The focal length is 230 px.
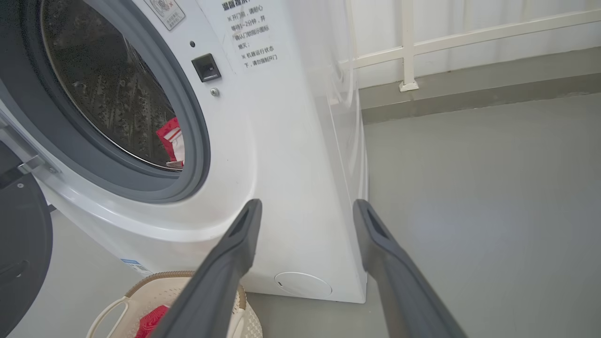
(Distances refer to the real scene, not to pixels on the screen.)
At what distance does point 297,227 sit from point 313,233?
0.070 feet

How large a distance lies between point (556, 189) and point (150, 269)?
906 mm

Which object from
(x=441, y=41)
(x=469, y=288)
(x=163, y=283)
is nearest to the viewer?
(x=469, y=288)

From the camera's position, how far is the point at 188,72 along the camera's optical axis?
8.23 inches

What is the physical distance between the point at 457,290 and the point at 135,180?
58.2 cm

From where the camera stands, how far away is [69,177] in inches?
14.80

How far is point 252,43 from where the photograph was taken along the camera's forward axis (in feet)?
0.531

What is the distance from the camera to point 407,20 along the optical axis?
2.373ft

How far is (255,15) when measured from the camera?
0.494 ft

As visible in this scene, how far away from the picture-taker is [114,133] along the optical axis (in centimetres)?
43.1

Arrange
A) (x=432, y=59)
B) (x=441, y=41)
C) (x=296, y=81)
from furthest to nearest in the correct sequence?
(x=432, y=59)
(x=441, y=41)
(x=296, y=81)

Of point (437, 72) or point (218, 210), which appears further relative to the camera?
point (437, 72)

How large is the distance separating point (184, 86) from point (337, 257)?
0.273m

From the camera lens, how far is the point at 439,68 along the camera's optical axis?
0.869m

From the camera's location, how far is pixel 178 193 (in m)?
0.324

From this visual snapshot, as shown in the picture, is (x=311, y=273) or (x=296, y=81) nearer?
(x=296, y=81)

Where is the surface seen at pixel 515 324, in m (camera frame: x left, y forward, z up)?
(-0.332, 0.331, -0.242)

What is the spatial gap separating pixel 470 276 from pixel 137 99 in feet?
2.552

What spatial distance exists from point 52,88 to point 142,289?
1.249 feet

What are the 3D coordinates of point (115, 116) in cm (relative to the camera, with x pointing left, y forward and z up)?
(37.2, 45.4, 10.3)

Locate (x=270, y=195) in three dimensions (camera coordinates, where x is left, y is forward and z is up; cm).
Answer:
(3.3, 26.0, -3.2)

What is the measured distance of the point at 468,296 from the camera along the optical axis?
0.380 metres

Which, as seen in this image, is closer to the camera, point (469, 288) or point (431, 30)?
point (469, 288)
